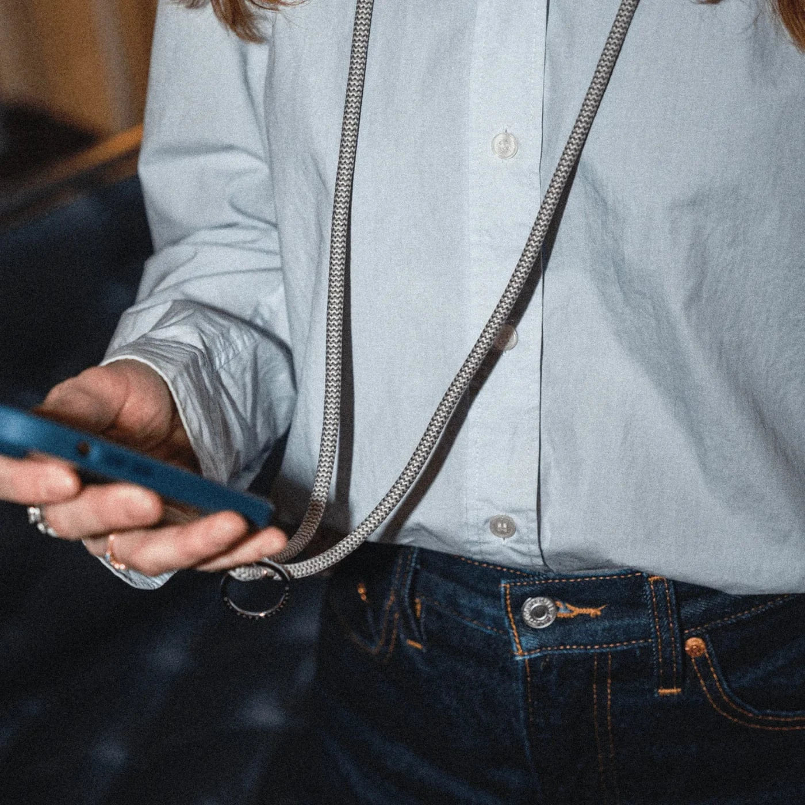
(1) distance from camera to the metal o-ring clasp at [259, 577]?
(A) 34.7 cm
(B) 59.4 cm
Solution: (B)
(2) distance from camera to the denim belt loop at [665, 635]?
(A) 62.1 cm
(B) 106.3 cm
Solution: (A)
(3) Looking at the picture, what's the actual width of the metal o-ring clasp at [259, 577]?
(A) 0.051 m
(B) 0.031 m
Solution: (B)
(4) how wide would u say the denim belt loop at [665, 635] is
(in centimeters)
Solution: 1.2 cm
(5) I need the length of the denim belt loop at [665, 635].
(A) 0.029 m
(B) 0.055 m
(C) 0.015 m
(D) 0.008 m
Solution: (B)
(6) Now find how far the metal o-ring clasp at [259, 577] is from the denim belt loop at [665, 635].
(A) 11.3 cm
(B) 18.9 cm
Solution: (B)
